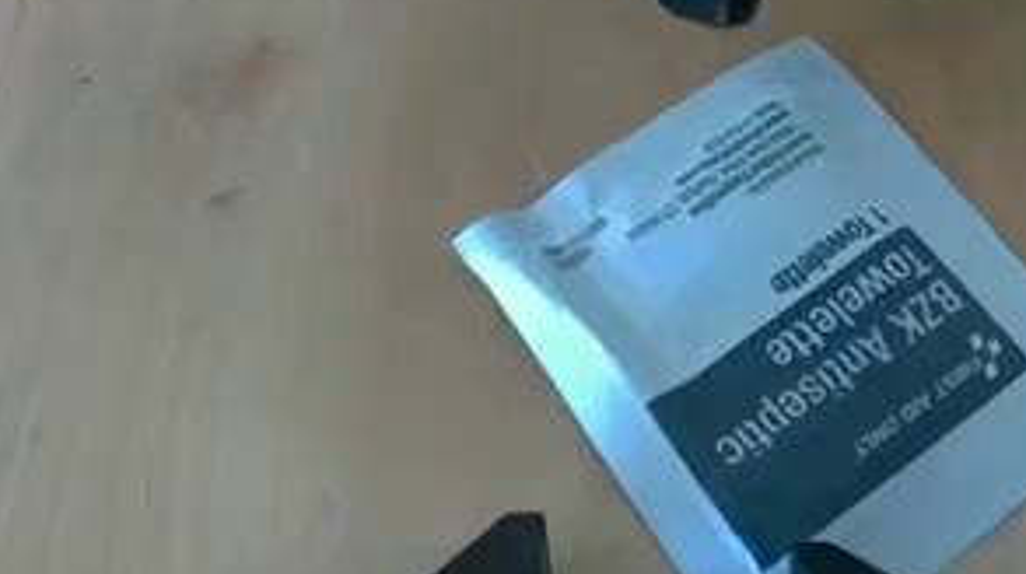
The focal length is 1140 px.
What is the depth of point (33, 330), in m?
0.12
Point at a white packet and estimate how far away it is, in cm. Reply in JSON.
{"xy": [831, 379], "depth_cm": 11.7}
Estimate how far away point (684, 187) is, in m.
0.12
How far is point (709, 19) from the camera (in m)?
0.11
